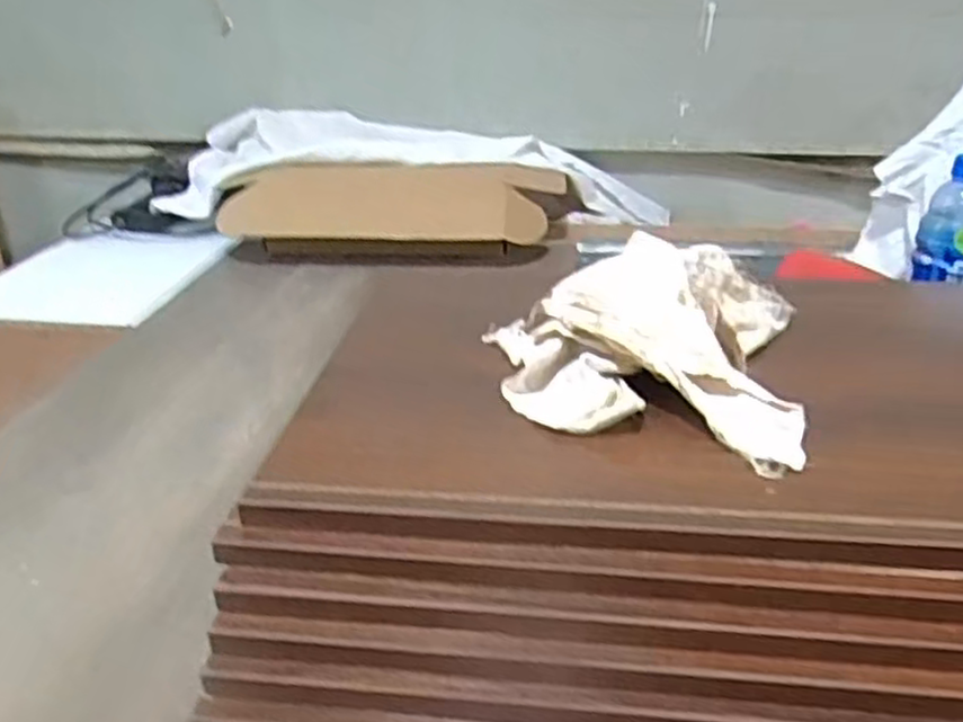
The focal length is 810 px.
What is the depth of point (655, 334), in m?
0.512
